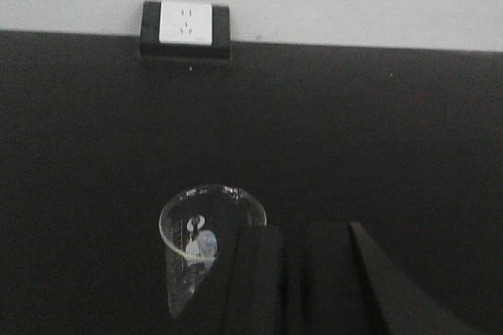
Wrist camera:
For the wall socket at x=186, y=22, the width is 9 centimetres.
